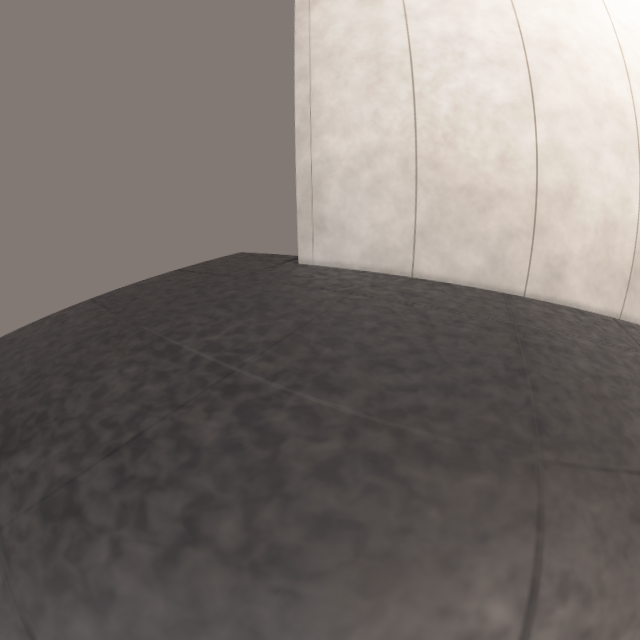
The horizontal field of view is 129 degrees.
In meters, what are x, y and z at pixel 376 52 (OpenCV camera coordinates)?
(0.275, -1.303, 0.923)

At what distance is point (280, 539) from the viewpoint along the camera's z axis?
25.2cm

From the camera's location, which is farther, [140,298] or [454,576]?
[140,298]

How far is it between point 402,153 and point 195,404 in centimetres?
126.1

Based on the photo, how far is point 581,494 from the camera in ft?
0.741

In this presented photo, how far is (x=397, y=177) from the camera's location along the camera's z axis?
115.5 centimetres

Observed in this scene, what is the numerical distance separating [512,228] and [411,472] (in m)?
1.120

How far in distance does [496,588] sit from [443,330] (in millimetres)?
665

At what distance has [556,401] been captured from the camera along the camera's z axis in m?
0.422

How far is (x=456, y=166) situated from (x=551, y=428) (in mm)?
1086

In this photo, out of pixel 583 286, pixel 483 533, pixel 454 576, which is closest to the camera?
pixel 454 576

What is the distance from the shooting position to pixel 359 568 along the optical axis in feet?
0.709

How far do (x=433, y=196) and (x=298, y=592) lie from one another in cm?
133.9

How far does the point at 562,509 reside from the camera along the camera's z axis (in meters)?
0.219

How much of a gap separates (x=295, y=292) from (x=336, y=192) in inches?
24.24

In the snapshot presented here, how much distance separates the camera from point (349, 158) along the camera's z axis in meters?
1.229

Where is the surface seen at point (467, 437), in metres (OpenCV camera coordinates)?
(0.236, 0.188, 0.384)

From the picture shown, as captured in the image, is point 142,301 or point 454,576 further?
point 142,301

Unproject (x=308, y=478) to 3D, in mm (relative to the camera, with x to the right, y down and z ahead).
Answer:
(-15, 212, 338)

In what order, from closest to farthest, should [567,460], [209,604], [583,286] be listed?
1. [209,604]
2. [567,460]
3. [583,286]

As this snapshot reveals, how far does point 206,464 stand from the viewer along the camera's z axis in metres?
0.351

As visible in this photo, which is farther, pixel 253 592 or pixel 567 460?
pixel 567 460

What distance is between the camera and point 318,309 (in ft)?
3.006
